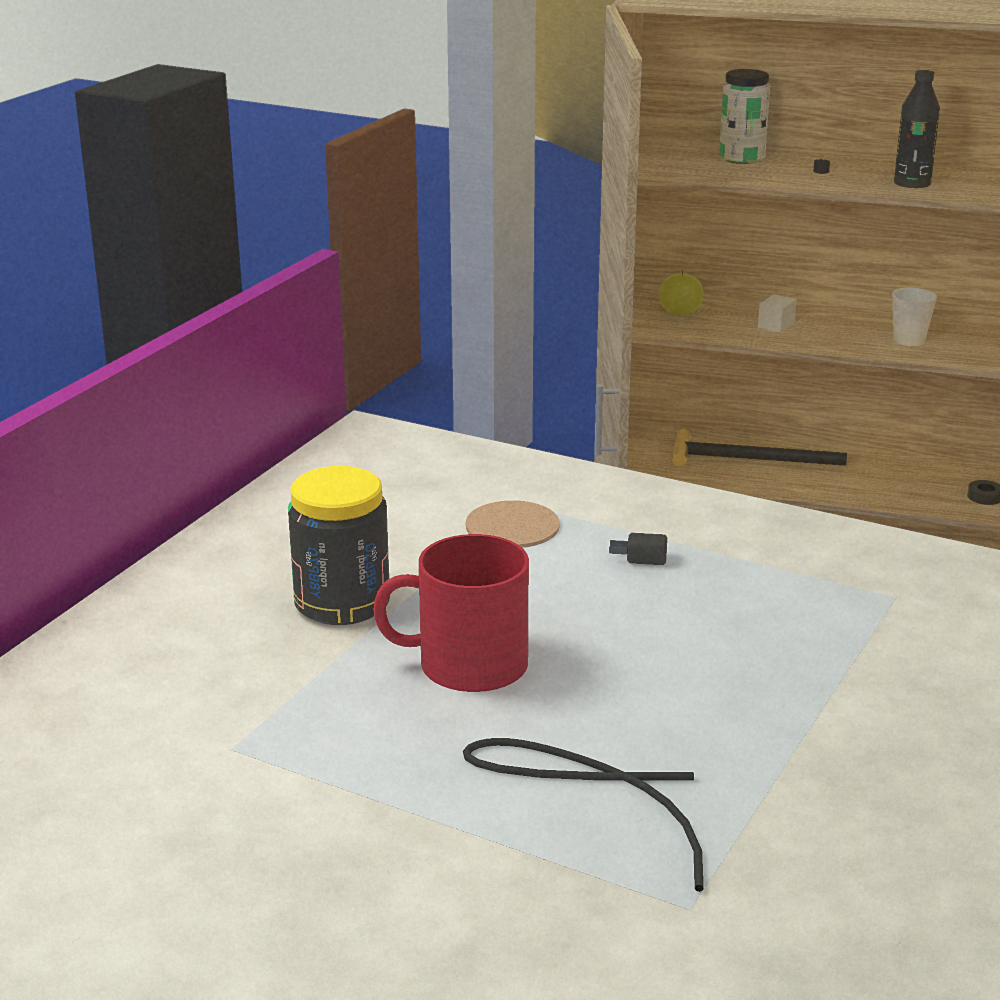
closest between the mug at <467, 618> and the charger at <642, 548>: The mug.
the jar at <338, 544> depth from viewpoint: 4.5 feet.
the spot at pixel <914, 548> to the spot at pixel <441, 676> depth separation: 0.7 feet.
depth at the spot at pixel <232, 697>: 4.4 feet.
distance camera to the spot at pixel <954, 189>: 9.1 feet.
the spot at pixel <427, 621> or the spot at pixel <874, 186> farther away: The spot at pixel <874, 186>.
